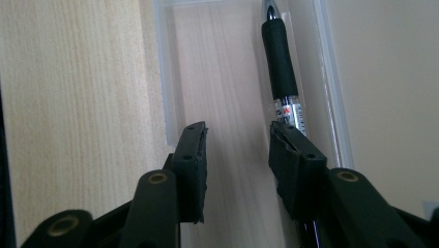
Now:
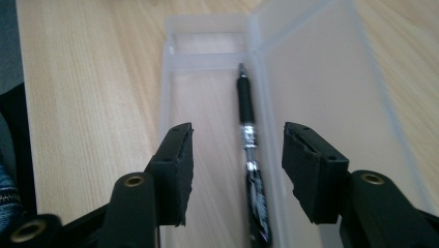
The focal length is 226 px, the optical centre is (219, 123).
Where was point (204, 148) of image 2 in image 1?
[241, 83]
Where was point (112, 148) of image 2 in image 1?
[111, 56]
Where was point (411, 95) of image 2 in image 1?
out of view
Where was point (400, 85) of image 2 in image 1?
out of view
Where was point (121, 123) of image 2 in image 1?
[127, 22]
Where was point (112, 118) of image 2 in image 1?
[114, 11]
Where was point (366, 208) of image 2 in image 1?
on the gripper
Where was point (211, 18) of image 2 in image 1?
out of view
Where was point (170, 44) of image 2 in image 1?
out of view
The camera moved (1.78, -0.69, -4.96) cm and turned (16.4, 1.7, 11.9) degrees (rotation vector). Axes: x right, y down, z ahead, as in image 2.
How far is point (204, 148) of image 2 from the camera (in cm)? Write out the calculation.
Same point in image 1: (241, 83)
Lens distortion: small
Corrected for the turn = (241, 83) rotated by (-16.4, -1.7, -11.9) degrees = (232, 145)
Shift in x = 232 − 204 = 28 px
Pixels from centre = 232 − 219 = 13 px
Depth = (focal length × move right − pixels from centre × move ahead) / shift = (226 × 1.78 − 13 × (-4.96)) / 28 = (402.28 − (-64.48)) / 28 = 466.76 / 28 = 16.7 cm
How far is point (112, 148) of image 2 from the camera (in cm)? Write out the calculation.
Same point in image 1: (111, 56)
Lens distortion: small
Corrected for the turn = (111, 56) rotated by (-16.4, -1.7, -11.9) degrees = (101, 145)
Shift in x = 101 − 112 = -11 px
Pixels from centre = 101 − 219 = -118 px
Depth = (focal length × move right − pixels from centre × move ahead) / shift = (226 × 1.78 − (-118) × (-4.96)) / (-11) = (402.28 − 585.28) / (-11) = -183 / (-11) = 16.6 cm
